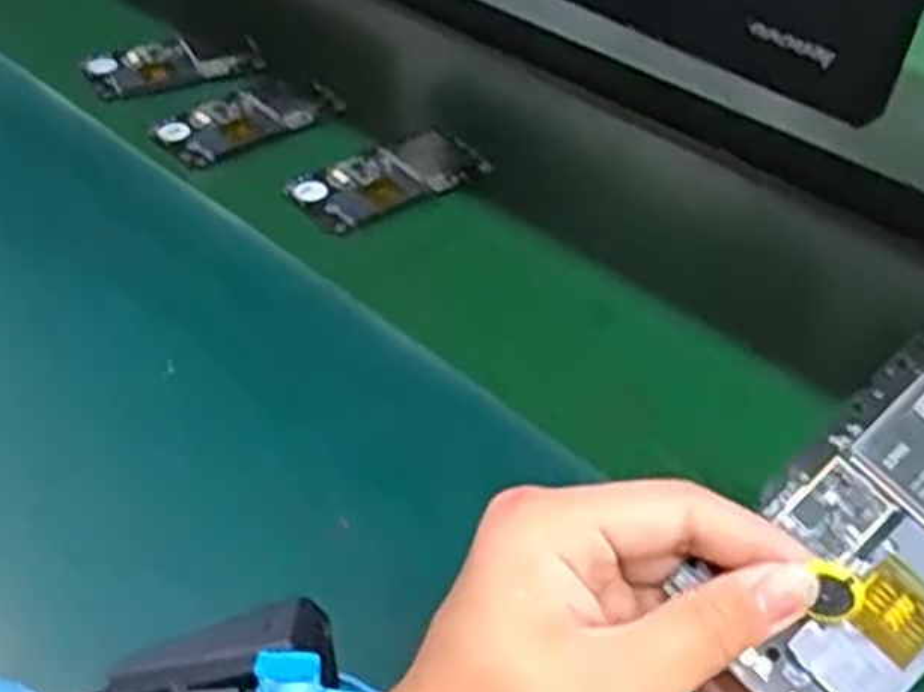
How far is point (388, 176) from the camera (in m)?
0.654
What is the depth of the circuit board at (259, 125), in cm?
70.8
